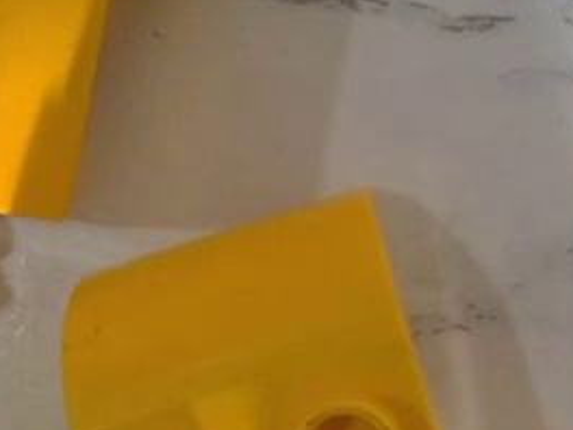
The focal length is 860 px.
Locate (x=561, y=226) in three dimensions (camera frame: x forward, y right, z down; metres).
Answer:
(0.090, 0.030, 0.001)

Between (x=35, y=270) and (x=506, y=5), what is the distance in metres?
0.06

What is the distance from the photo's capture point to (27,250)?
0.10 m

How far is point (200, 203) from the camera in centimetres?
9.7

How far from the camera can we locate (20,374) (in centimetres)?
9.8

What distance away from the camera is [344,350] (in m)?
0.07

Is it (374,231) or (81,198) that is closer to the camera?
(374,231)

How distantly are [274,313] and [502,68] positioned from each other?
0.04 m

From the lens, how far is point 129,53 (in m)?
0.10

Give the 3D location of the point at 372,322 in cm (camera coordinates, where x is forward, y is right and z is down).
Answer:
(7.2, 0.7, 0.9)

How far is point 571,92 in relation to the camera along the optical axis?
0.09 meters

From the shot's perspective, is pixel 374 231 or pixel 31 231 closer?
pixel 374 231

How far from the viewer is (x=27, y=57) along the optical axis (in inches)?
3.27

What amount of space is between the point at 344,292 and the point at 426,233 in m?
0.02

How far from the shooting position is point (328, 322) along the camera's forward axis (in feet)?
0.24

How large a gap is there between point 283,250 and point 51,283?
3.3 cm

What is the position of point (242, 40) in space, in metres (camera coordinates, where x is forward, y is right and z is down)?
(0.097, -0.005, -0.019)

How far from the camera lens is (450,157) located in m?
0.09

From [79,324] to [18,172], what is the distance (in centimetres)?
1.6

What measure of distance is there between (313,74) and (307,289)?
1.18 inches
